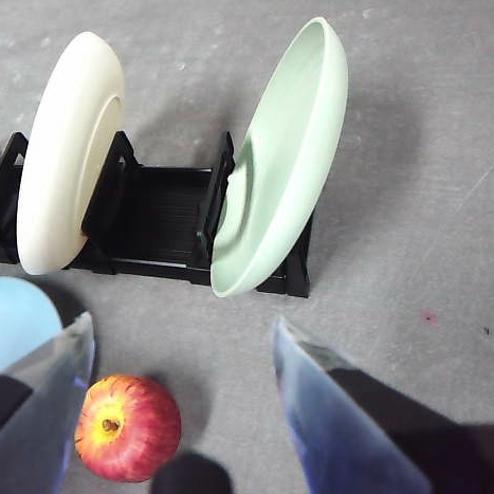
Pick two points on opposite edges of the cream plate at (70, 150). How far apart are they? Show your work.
True size ≈ 18.0 cm
Edge pixels: (32, 273), (103, 39)
Size in the image = √((103 - 32)² + (273 - 39)²) = 245 px
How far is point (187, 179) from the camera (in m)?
0.464
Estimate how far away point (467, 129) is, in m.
0.413
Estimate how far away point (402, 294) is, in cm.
36.1
